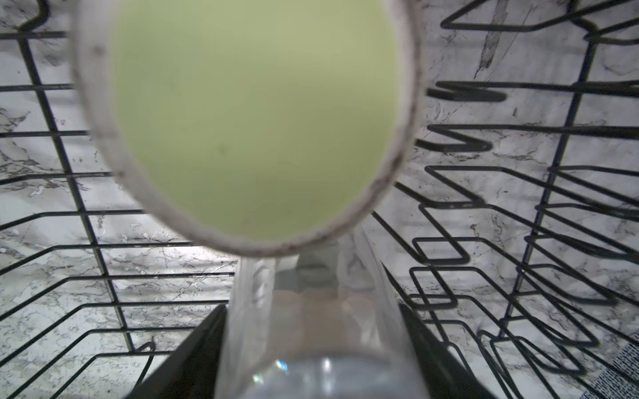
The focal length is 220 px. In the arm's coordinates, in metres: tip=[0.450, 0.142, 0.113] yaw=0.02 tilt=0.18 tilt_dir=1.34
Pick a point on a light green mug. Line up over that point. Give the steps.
Light green mug: at (191, 82)
Going straight down, the gripper lands at: (302, 220)
Offset right in the image ≈ -0.019 m
Offset up in the image ≈ 0.080 m
Image right, in the arm's axes = (cos(yaw), sin(yaw)) = (cos(0.02), sin(0.02)) = (1.000, 0.020)
Image up, in the arm's axes = (-sin(yaw), cos(yaw)) = (-0.020, 1.000)
Move = offset right · image right + offset up · image up = -0.019 · (1.000, 0.020) + 0.080 · (-0.020, 1.000) = (-0.021, 0.080) m
Goal = tip + move = (0.450, 0.142) + (-0.021, 0.080) = (0.429, 0.222) m
Length of the move = √((-0.021)² + 0.080²) = 0.083 m
Lined up before moving (within 0.02 m)? 0.083 ≥ 0.02, so no
